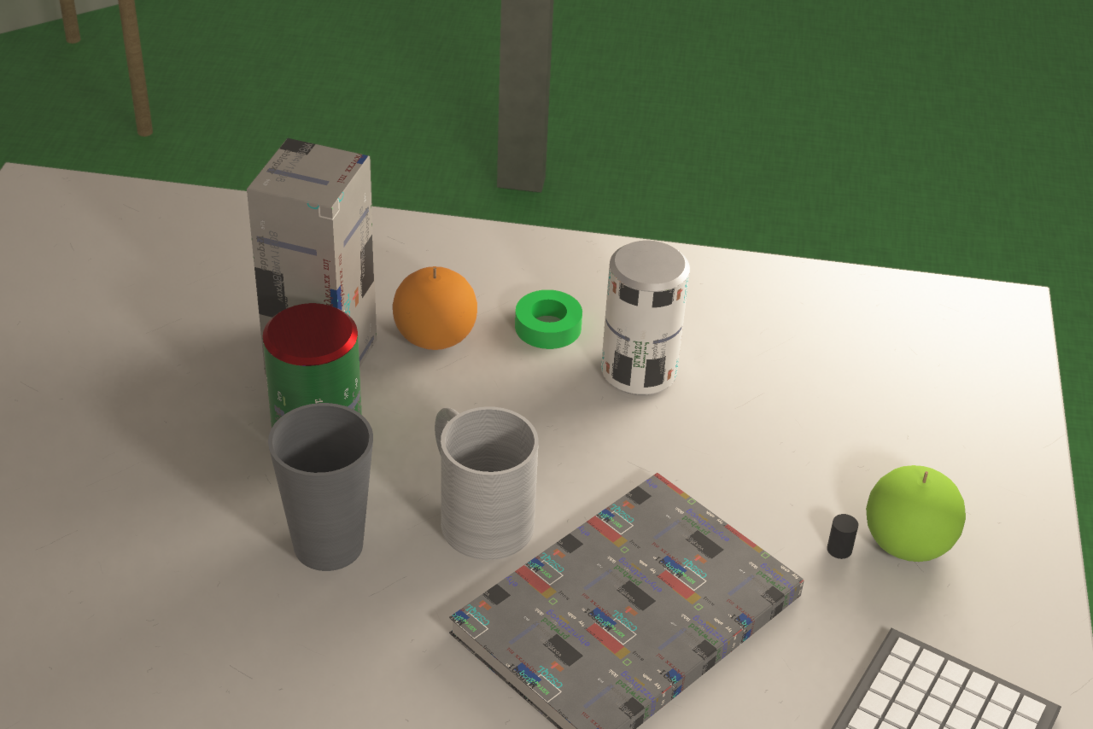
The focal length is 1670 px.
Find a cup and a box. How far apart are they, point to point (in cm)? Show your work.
Cup: pixel (324, 497), depth ≈ 119.8 cm
Box: pixel (314, 235), depth ≈ 130.5 cm
Gap in the image plane ≈ 19.8 cm
Depth gap = 130.5 − 119.8 = 10.7 cm
Distance = √(gap in the image plane² + depth gap²) = √(19.8² + 10.7²) = 22.5 cm
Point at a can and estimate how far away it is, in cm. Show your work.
Position in the image: (644, 317)
Edge pixels: (635, 393), (652, 241)
Apparent size = √((652 − 635)² + (393 − 241)²) = 153 px
True size ≈ 13.2 cm
Distance = focal length × true size / apparent size = 1670 × 13.2 / 153 = 144.1 cm
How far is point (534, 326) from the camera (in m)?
1.46
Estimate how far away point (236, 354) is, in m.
1.45
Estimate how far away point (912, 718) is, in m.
1.17
